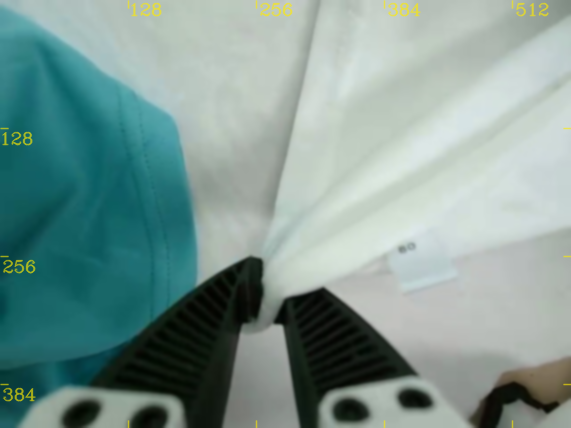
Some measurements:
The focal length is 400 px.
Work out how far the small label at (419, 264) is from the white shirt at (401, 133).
61 mm

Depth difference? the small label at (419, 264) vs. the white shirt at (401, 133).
24 mm

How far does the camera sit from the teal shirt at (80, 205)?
168 mm

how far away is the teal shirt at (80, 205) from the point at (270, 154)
82 mm

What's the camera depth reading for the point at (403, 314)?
195 mm

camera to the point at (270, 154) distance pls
167 mm

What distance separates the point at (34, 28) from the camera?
140 mm

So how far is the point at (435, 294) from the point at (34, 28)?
196 mm

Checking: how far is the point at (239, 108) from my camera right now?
161 mm

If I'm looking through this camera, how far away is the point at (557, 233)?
175 mm

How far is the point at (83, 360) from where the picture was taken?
198 mm

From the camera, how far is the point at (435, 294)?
191 mm

